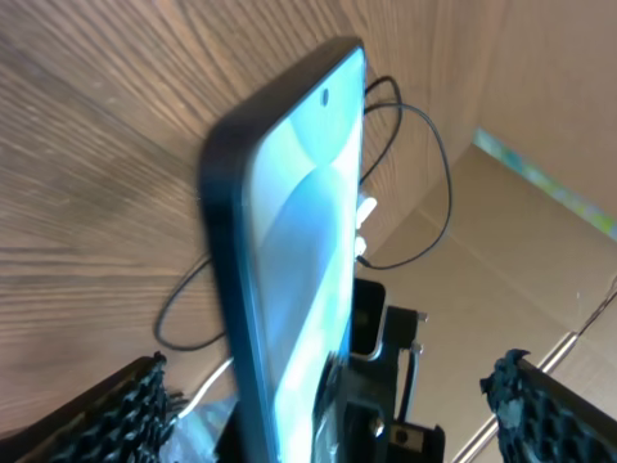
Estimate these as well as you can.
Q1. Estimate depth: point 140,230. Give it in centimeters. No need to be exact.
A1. Roughly 33 centimeters.

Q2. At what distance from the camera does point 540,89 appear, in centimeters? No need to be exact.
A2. Around 69 centimeters.

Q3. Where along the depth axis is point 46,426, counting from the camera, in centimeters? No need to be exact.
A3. It's about 7 centimeters away.

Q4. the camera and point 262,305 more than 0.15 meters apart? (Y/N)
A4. N

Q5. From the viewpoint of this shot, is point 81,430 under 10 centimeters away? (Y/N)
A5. Y

